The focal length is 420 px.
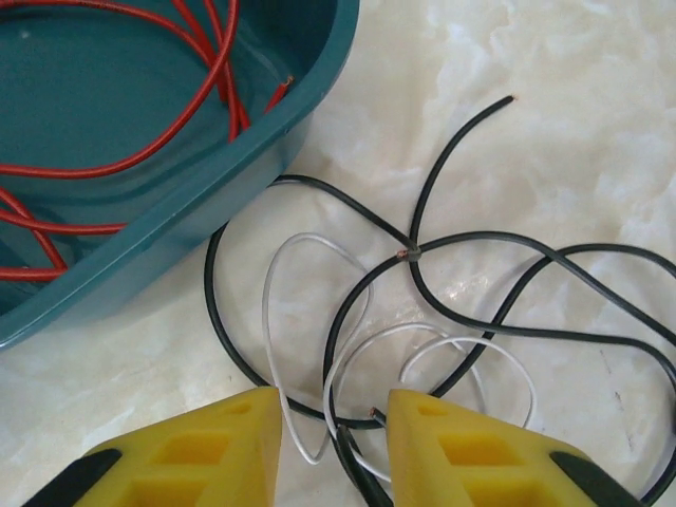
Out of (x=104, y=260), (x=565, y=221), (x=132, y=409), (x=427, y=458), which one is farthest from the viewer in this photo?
(x=565, y=221)

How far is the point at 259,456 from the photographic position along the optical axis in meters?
0.071

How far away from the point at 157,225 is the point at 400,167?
10.5 cm

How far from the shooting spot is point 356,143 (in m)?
0.166

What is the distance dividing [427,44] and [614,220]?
10.6cm

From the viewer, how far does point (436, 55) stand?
175 millimetres

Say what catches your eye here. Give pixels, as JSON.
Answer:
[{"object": "black wire", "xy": [475, 238]}, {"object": "red wires", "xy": [128, 163]}, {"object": "white wire", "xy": [307, 236]}, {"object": "teal bin", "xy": [212, 222]}]

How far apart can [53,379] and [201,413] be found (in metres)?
0.101

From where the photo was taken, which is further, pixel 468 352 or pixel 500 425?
pixel 468 352

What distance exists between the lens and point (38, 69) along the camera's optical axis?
0.519 ft

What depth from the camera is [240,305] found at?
153 millimetres

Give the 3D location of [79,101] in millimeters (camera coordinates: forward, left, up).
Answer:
(157, 96, 59)

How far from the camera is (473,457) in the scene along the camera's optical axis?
2.87 inches

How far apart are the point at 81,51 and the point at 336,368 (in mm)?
157

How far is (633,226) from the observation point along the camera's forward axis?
0.167 meters

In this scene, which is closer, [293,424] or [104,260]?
[104,260]

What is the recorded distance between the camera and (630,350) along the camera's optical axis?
158mm

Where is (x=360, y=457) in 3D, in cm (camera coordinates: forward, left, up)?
(14.4, -1.0, -7.0)
